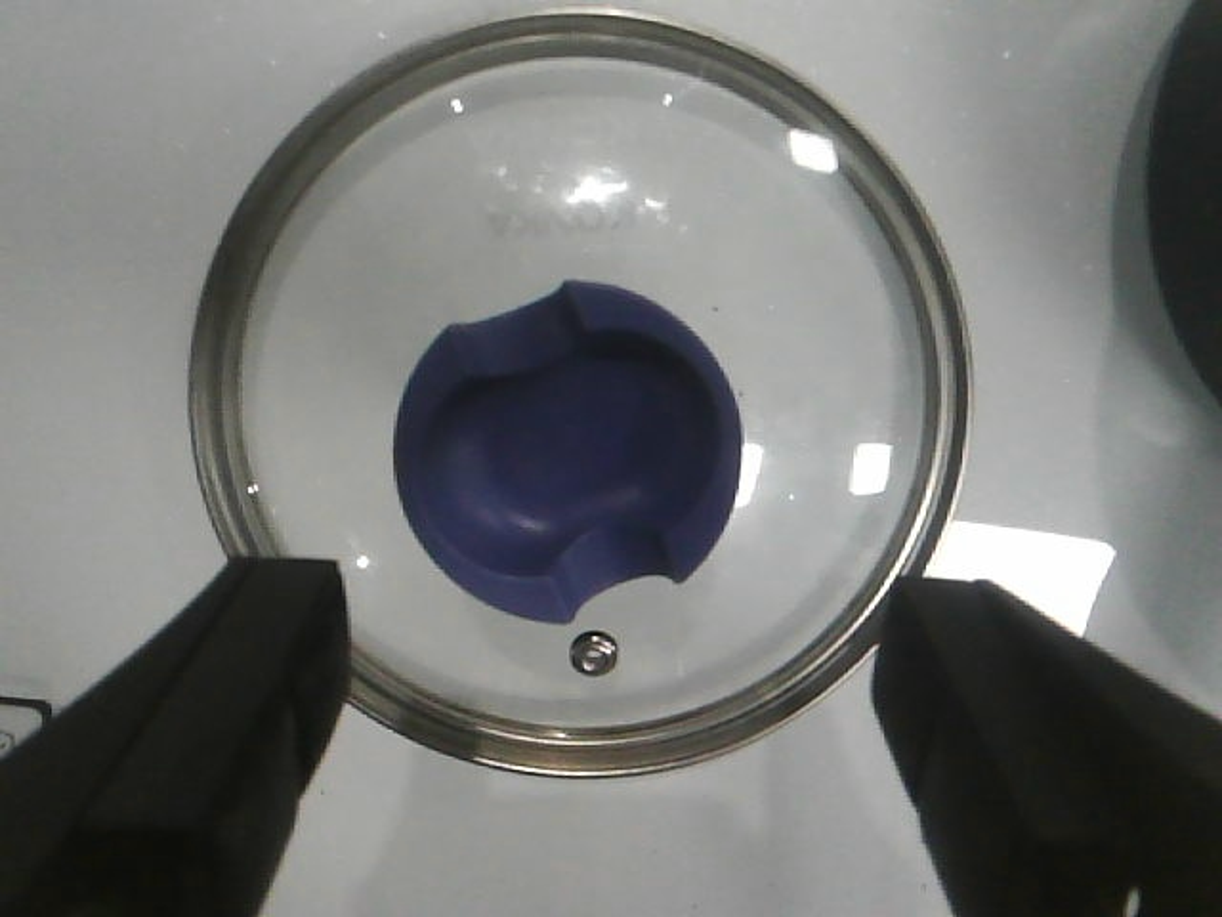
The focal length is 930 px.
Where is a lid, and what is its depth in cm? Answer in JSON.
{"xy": [579, 333], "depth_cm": 16.5}
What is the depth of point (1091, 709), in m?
0.08
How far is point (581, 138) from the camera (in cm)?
21.7
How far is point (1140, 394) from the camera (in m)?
0.22
